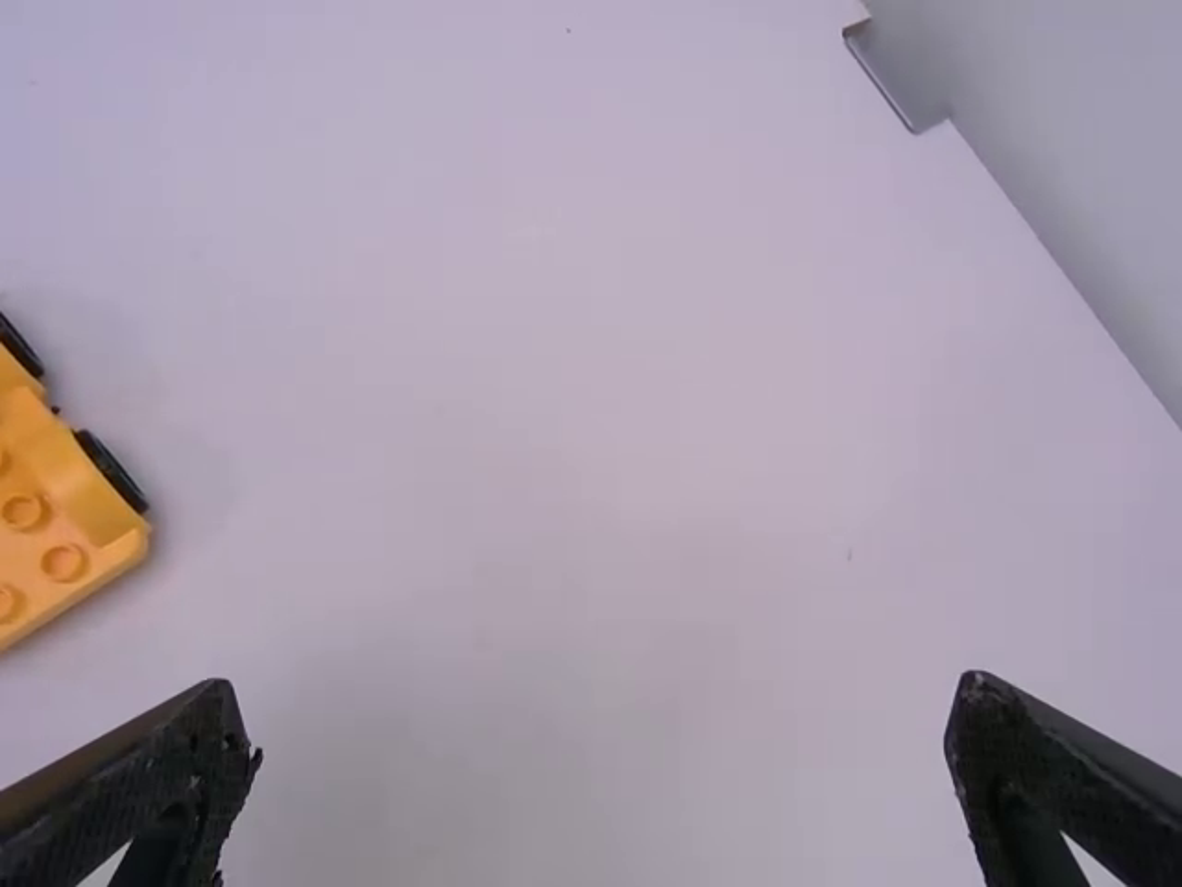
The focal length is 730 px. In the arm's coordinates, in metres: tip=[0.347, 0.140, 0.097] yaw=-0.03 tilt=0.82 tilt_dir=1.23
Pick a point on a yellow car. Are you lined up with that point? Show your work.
Yellow car: at (71, 509)
Going straight down, the gripper lands at: (459, 704)
Gap right in the image ~ -0.100 m
Gap up in the image ~ 0.046 m
Image right, in the arm's axes = (cos(yaw), sin(yaw)) = (cos(-0.03), sin(-0.03)) = (1.000, -0.030)
Image up, in the arm's axes = (-sin(yaw), cos(yaw)) = (0.030, 1.000)
Move = gap right * image right + gap up * image up = -0.100 * (1.000, -0.030) + 0.046 * (0.030, 1.000) = (-0.099, 0.049) m
New position = tip + move = (0.347, 0.140) + (-0.099, 0.049) = (0.248, 0.189) m
Distance to move = sqrt((-0.099)**2 + 0.049**2) = 0.110 m
Lined up (within 0.02 m)? 0.110 >= 0.02, so no
